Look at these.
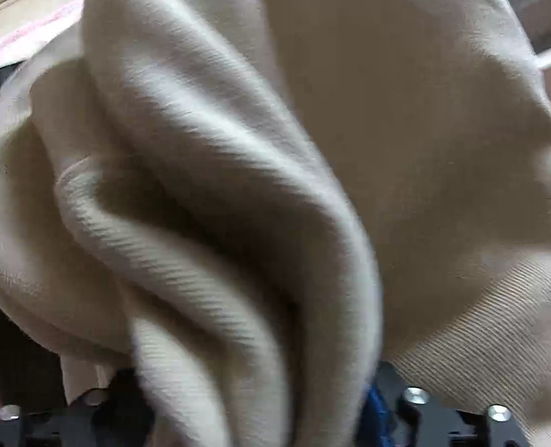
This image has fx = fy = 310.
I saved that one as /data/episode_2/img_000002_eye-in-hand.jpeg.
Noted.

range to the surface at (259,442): 63 mm
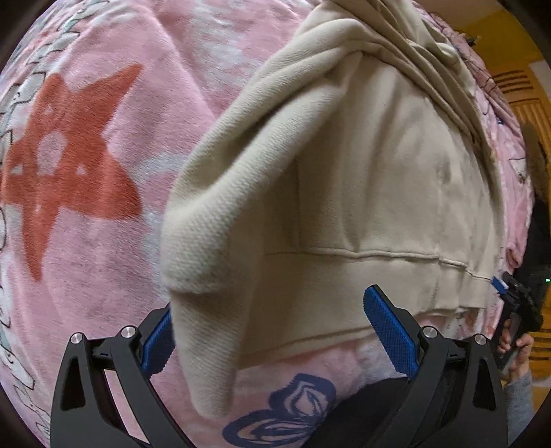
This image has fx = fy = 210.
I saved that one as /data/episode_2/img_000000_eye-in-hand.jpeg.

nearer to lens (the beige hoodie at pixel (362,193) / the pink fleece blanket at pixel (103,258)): The pink fleece blanket
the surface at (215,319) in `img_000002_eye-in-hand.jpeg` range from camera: 63 mm
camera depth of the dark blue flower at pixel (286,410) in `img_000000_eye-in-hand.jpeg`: 136 mm
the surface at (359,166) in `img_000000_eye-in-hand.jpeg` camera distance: 143 mm
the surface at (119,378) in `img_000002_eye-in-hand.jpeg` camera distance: 72 mm
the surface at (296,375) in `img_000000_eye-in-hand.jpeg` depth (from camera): 140 mm
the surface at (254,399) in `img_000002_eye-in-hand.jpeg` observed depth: 64 mm
